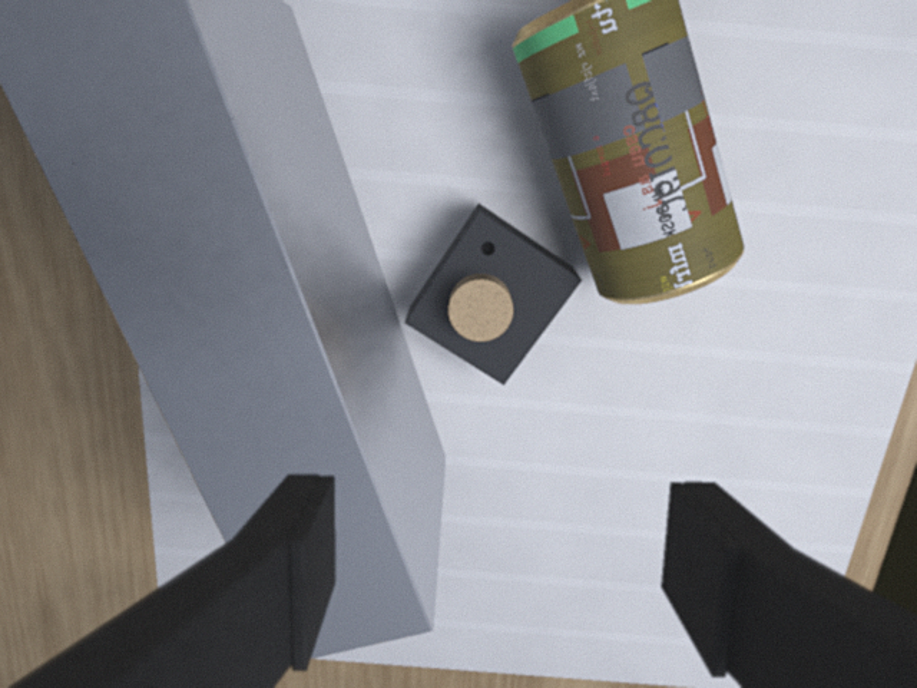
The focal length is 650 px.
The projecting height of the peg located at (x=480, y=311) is 1.2cm.
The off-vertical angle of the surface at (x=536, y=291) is 90 deg.
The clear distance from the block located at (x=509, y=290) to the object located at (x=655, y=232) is 0.5cm.
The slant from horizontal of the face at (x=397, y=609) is 0 deg.
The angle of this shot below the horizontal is 71 deg.
